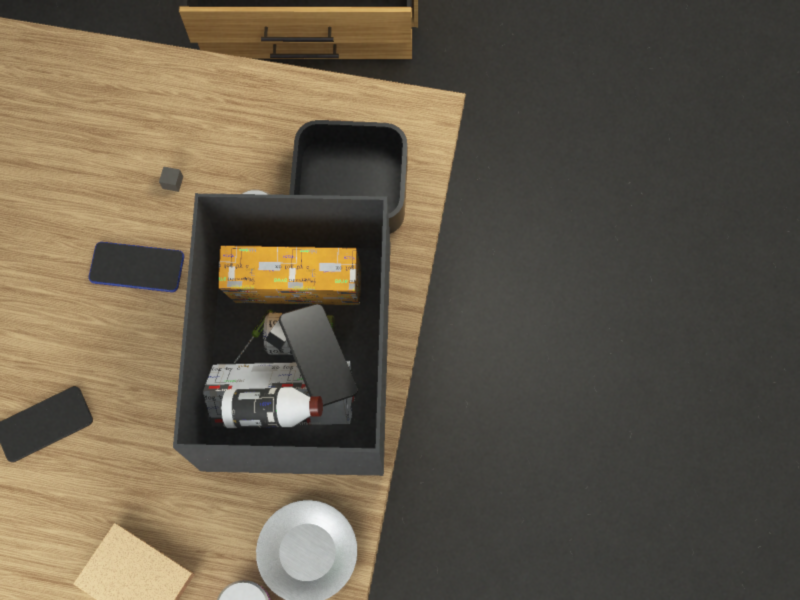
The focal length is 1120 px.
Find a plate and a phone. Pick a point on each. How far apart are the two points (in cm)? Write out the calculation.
Plate: pixel (306, 551), depth ≈ 178.5 cm
Phone: pixel (44, 424), depth ≈ 185.0 cm
Gap across the image ≈ 48.1 cm
Depth gap = 185.0 - 178.5 = 6.5 cm
Straight-line distance = √(gap across the image² + depth gap²) = √(48.1² + 6.5²) = 48.5 cm
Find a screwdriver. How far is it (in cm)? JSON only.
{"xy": [256, 332], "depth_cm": 188.5}
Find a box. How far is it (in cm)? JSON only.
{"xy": [132, 570], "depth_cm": 175.6}
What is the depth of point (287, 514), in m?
1.793
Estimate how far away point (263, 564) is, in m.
1.769
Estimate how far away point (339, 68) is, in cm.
273.1
